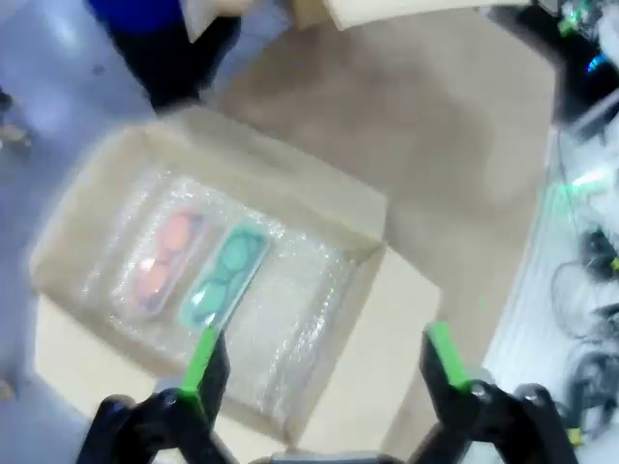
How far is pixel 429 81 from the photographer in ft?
2.017

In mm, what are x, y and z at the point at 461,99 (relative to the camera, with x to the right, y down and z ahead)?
(310, -281, 628)

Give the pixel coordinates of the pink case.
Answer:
[161,260]

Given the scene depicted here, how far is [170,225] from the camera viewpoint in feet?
1.562

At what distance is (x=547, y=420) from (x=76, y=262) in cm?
51.4

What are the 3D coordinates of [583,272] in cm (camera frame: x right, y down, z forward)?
(72.9, 9.2, 72.5)

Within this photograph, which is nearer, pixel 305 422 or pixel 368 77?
pixel 305 422

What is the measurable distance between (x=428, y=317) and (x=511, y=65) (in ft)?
2.312

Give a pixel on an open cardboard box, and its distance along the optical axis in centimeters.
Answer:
(363,209), 46.9 centimeters

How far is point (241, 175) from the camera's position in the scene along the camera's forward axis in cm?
45.8

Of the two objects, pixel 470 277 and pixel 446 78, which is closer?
pixel 470 277

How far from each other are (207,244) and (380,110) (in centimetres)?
36.4

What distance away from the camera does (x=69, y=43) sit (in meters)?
1.418

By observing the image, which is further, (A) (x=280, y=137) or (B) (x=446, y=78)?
(B) (x=446, y=78)

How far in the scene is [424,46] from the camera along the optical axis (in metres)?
0.660

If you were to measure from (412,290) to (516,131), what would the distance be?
0.481 meters

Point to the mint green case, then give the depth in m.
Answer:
(222, 275), 0.466 m

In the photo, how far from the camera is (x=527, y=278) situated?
68.0cm

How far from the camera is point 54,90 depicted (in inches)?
52.28

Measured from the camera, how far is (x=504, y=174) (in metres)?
0.590

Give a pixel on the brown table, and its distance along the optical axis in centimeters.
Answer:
[435,145], 57.0 centimeters
